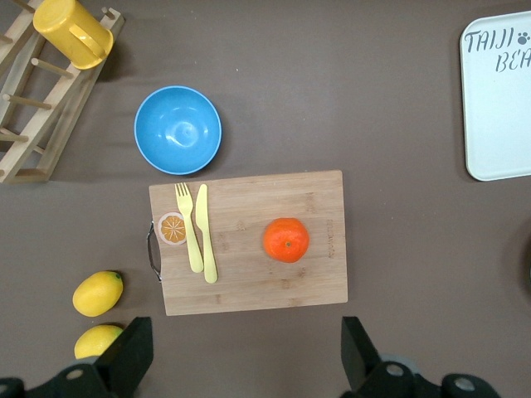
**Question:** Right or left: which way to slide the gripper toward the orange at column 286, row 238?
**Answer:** Right

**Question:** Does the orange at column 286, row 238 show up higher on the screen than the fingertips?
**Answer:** Yes

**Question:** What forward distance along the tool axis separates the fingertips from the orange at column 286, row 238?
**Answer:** Approx. 33.2cm

